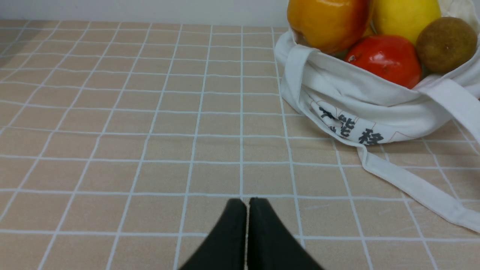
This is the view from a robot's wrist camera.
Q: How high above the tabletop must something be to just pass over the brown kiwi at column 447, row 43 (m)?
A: about 0.11 m
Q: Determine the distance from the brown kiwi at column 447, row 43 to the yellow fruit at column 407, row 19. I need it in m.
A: about 0.06 m
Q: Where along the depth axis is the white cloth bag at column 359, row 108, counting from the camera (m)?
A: about 0.32 m
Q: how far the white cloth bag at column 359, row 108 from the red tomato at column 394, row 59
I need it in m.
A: about 0.06 m
